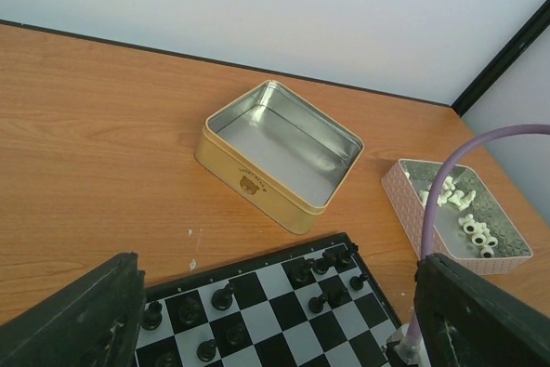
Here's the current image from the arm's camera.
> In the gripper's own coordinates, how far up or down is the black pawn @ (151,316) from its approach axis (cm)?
down by 17.9
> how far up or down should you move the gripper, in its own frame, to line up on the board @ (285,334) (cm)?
down by 23.3
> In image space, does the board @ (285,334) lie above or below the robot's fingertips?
below
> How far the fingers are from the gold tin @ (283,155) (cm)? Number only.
44.7
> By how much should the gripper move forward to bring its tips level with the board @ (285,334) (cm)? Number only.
16.2
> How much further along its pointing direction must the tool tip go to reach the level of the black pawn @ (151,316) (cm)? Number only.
13.6
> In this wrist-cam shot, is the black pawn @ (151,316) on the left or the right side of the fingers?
left
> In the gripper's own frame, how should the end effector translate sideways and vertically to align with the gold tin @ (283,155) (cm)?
right by 0.6 / down by 16.9
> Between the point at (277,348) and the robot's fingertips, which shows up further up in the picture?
the robot's fingertips
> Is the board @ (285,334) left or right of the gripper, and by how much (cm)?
right by 0.6
